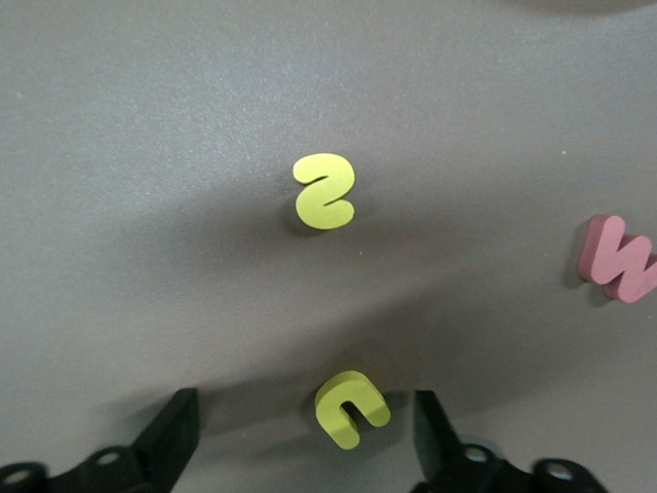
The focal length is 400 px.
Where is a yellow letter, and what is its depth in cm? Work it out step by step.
Pixel: (330, 174)
Endpoints: (323, 153), (323, 229)
Apparent span = 229 - 153 = 76 px
Real span ≈ 2.4 cm
Distance = focal length * real span / apparent span = 400 * 2.4 / 76 = 12.6 cm
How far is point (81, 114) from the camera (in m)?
0.125
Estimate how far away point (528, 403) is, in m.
0.157
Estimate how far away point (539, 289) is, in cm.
15.0
